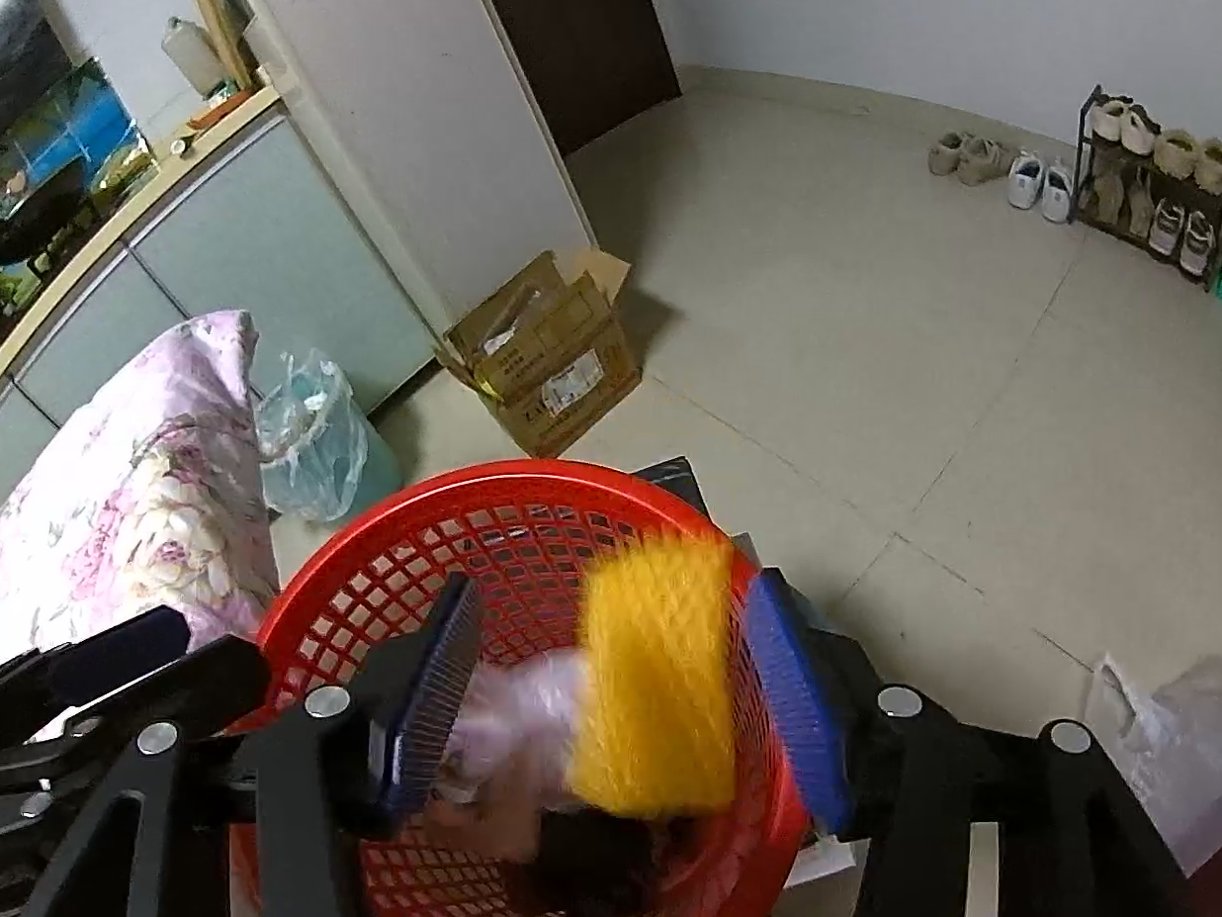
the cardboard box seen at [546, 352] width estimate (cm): 31.0
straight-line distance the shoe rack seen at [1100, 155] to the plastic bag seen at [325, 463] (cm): 176.4
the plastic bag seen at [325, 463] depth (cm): 103.0
